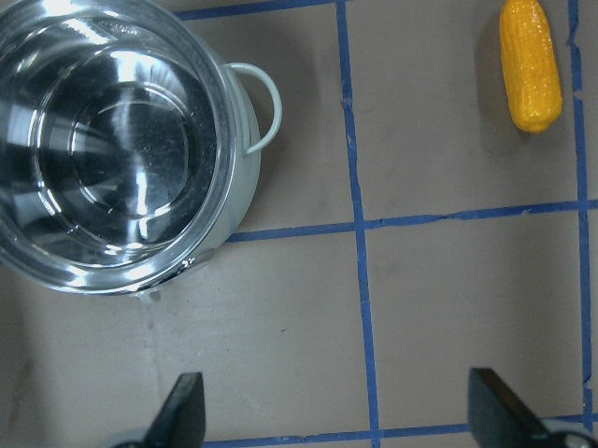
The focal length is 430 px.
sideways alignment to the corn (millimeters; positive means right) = 204
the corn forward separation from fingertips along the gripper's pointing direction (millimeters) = 264
